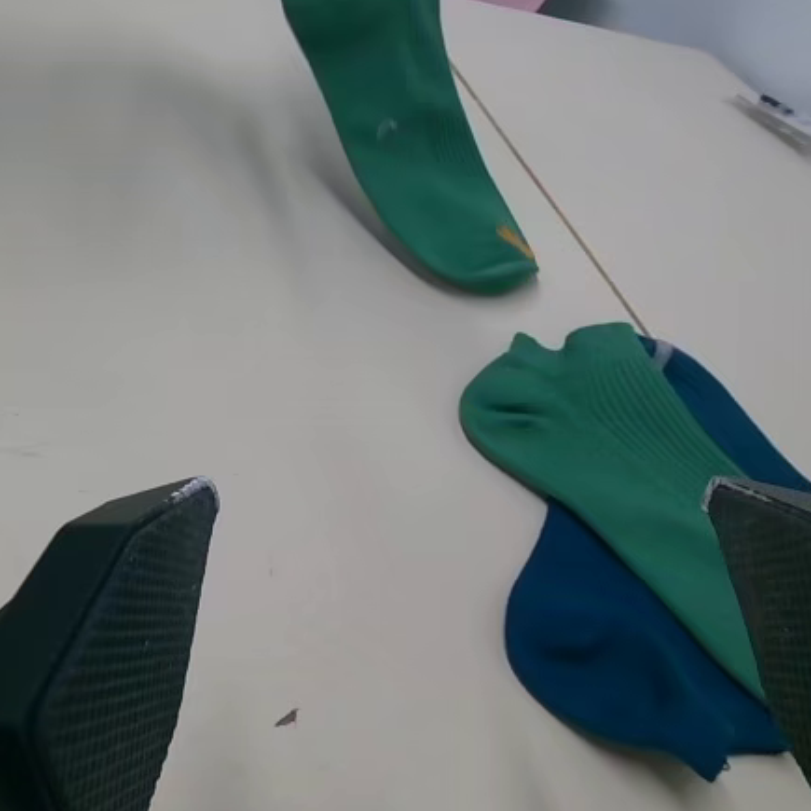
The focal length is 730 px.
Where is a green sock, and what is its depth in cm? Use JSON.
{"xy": [371, 38], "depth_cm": 36.3}
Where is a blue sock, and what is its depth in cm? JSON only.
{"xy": [599, 649], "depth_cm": 23.5}
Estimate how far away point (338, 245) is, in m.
0.364
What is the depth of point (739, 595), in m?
0.096
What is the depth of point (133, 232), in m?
0.323
